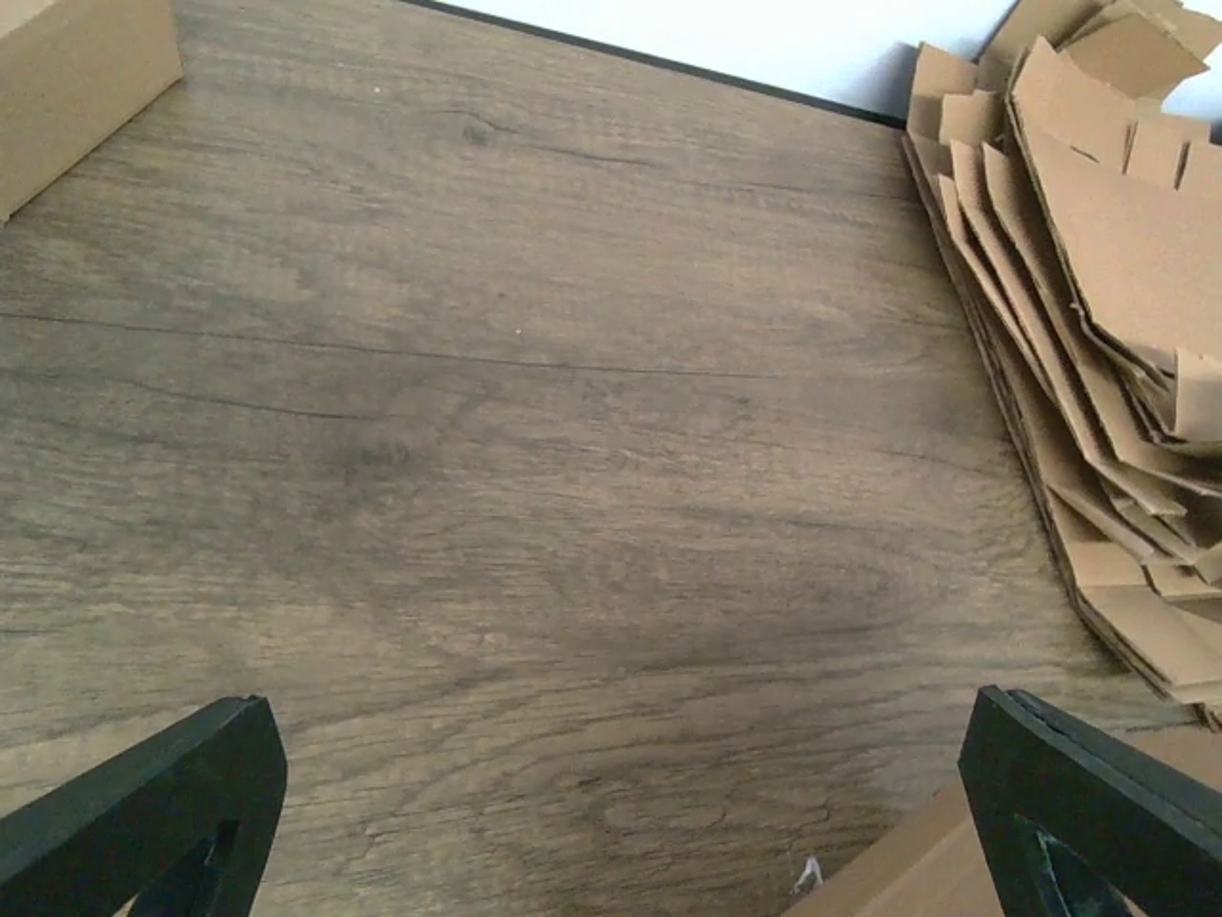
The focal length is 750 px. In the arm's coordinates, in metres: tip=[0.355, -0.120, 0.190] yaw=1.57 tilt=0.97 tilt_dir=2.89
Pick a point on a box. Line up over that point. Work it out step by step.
Box: pixel (83, 62)
Going straight down, the gripper lands at: (440, 816)
Error right in the image ~ -0.165 m
Error up in the image ~ 0.251 m
Image right, in the arm's axes = (cos(yaw), sin(yaw)) = (cos(1.57), sin(1.57)) = (0.001, 1.000)
Image up, in the arm's axes = (-sin(yaw), cos(yaw)) = (-1.000, 0.001)
Move = error right * image right + error up * image up = -0.165 * (0.001, 1.000) + 0.251 * (-1.000, 0.001) = (-0.251, -0.165) m
Goal = tip + move = (0.355, -0.120) + (-0.251, -0.165) = (0.104, -0.285) m
Distance to move = sqrt((-0.251)**2 + (-0.165)**2) = 0.300 m
Lined up before the move (within 0.02 m)? 0.300 >= 0.02, so no
